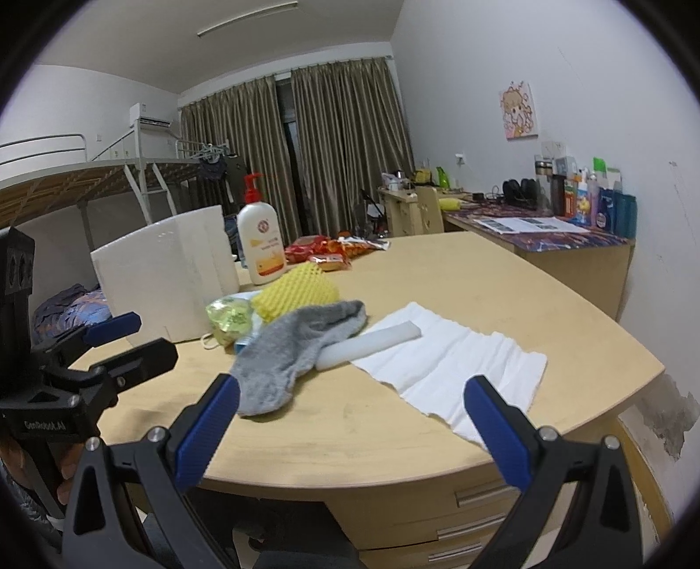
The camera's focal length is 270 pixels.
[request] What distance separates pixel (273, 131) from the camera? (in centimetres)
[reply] 329.6 cm, roughly.
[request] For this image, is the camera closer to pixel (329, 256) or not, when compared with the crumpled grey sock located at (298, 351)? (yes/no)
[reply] no
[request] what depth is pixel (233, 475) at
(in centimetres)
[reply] Somewhere near 13.5 cm.
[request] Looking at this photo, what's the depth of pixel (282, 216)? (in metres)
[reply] Close to 3.735 m.
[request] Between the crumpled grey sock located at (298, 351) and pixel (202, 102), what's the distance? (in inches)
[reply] Roughly 182.6 in.
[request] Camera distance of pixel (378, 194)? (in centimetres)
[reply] Roughly 358.6 cm from the viewpoint.
